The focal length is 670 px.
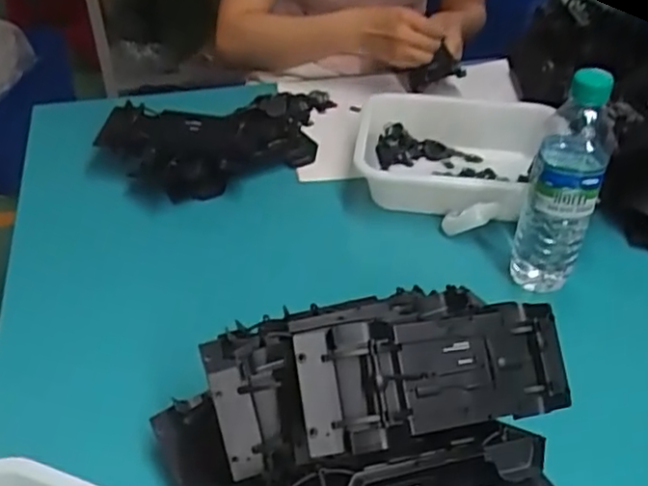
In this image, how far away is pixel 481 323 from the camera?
0.455 metres

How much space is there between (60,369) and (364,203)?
1.610 ft

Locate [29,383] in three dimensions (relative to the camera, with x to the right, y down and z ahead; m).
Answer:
(-0.411, 0.196, 0.934)

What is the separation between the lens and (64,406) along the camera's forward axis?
3.101 feet

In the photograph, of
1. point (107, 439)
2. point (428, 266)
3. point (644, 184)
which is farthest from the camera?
point (107, 439)

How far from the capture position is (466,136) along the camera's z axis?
951 mm

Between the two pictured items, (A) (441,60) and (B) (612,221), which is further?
(A) (441,60)

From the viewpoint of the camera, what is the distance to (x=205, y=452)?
504 millimetres

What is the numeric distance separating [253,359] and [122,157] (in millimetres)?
404

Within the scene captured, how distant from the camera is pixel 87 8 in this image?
1.668m

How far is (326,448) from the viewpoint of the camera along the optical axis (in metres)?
0.399

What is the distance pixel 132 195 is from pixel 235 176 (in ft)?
0.398

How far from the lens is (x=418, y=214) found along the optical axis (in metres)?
0.772

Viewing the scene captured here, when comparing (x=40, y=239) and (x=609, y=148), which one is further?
(x=40, y=239)

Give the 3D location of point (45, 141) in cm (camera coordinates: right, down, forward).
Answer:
(-34.3, -12.5, 82.4)

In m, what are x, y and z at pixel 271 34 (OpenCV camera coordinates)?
(-0.081, -0.321, 1.027)

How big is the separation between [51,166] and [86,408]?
0.355 metres

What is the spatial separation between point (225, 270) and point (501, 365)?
18.31 inches

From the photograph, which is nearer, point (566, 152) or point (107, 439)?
point (566, 152)

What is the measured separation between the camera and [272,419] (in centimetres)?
43.5

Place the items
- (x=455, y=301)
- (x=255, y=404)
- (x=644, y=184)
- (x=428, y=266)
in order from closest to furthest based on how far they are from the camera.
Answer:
1. (x=255, y=404)
2. (x=455, y=301)
3. (x=644, y=184)
4. (x=428, y=266)

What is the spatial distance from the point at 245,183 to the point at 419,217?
0.672 feet

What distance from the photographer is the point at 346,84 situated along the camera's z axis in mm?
989
